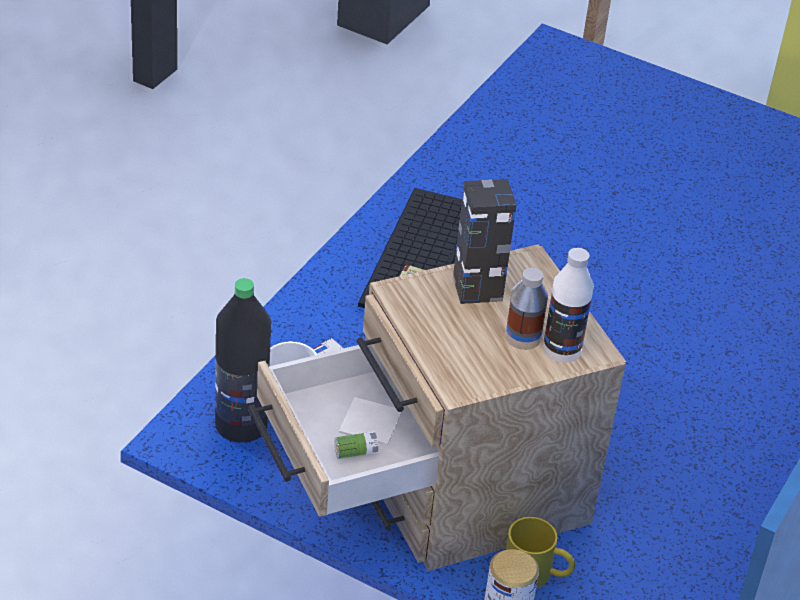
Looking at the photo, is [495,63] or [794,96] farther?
[495,63]

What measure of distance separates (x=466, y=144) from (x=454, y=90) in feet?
5.263

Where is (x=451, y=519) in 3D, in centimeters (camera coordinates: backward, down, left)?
(-283.5, 33.6, -7.9)

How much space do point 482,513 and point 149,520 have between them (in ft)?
4.450

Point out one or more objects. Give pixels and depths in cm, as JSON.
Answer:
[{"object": "mug", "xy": [539, 546], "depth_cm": 291.9}, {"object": "tile", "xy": [370, 419], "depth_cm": 287.1}]

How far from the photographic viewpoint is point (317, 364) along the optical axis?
2892mm

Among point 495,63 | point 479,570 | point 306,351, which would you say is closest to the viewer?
point 479,570

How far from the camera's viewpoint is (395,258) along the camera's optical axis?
3430 millimetres

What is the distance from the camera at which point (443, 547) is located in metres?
2.874

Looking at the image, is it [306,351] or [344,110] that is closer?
[306,351]

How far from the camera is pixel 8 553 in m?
3.931

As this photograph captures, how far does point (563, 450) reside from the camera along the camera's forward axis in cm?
283.7

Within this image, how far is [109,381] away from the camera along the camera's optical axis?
14.227 ft

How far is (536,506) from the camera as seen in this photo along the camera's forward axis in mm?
2904

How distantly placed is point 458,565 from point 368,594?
103.9cm

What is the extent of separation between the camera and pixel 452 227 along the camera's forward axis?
3.514 metres

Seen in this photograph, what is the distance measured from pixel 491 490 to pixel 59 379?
177.1 cm

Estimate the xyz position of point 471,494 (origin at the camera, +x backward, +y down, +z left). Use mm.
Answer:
(-2815, 295, -109)
